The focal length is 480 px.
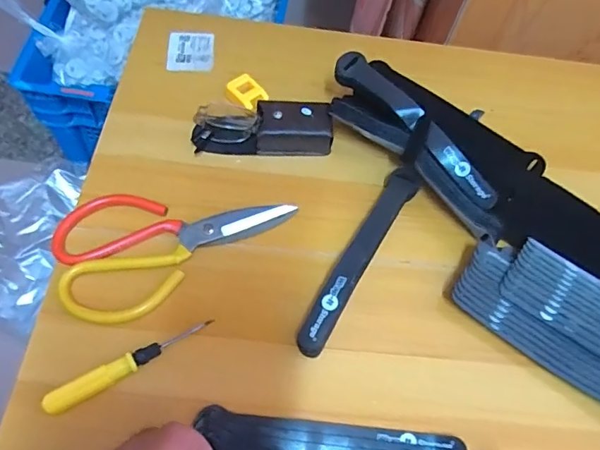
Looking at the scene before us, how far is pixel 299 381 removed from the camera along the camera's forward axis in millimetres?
374

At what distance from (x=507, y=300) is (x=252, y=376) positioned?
0.731ft

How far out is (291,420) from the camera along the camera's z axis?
36.5 centimetres

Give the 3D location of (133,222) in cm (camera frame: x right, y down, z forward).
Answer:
(-16.2, -0.2, 46.3)

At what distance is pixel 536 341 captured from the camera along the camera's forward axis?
393mm

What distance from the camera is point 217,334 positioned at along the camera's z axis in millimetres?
378

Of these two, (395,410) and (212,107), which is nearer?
(395,410)

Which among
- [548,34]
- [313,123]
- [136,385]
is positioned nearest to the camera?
[136,385]

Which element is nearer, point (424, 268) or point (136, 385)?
point (136, 385)

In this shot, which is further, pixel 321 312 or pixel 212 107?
pixel 212 107

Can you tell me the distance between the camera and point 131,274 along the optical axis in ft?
1.306

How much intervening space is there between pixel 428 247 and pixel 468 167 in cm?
8.1

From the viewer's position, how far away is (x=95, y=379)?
0.349 m

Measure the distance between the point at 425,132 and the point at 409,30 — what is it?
17.08 inches

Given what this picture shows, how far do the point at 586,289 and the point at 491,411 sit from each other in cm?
13.8

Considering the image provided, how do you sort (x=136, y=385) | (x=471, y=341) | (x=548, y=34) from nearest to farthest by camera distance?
(x=136, y=385)
(x=471, y=341)
(x=548, y=34)

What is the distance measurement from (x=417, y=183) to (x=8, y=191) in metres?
0.722

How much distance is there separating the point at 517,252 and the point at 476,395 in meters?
0.131

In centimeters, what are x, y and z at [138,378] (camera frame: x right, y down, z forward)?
(-12.2, 11.6, 36.1)

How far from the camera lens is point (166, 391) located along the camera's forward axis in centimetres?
36.2

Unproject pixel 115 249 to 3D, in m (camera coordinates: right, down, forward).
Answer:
(-0.158, 0.021, 0.406)

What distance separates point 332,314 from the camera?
0.388 meters

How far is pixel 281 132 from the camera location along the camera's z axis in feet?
1.504
